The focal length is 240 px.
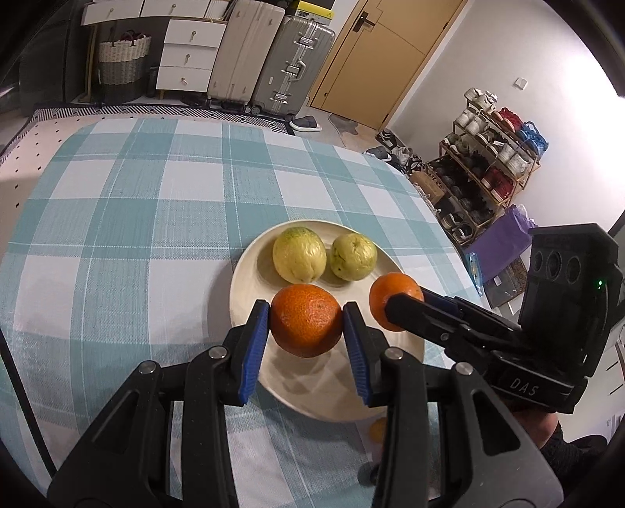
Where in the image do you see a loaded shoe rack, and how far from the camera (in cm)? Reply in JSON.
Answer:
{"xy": [488, 156], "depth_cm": 120.0}

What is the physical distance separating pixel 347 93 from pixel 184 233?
2223 millimetres

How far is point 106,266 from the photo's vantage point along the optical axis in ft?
0.489

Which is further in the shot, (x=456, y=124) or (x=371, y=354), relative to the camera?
(x=456, y=124)

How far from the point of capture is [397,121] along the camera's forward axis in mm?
2155

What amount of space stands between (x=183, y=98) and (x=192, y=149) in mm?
1341

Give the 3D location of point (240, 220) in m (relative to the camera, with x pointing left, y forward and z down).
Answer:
(0.068, 0.243, -0.024)

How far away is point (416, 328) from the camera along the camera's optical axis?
0.405ft

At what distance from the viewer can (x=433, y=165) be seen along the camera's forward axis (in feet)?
5.130

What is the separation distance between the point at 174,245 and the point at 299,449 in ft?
0.654

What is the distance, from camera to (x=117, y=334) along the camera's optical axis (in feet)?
0.414

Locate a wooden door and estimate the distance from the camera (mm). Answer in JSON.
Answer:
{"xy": [383, 59], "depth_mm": 1600}

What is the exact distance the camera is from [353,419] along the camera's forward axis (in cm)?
13.7

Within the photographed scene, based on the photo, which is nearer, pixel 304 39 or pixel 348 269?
pixel 348 269

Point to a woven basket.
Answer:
[123,59]

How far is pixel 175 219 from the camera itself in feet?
0.684

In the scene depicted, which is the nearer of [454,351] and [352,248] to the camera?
[454,351]

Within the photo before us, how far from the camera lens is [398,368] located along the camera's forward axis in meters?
0.066

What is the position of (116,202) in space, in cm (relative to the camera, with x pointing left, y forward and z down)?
(19.4, 18.6, -4.2)

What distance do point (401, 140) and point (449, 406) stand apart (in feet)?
8.291
